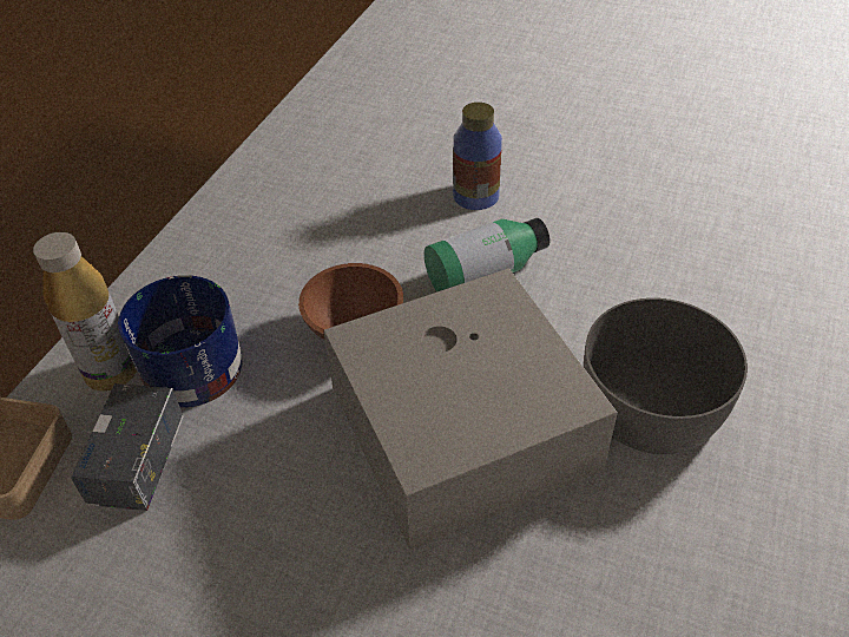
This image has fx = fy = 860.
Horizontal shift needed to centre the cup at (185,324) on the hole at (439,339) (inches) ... 8.4 inches
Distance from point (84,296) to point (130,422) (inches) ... 4.0 inches
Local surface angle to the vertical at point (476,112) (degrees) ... 90°
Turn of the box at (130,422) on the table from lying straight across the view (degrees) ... 83°
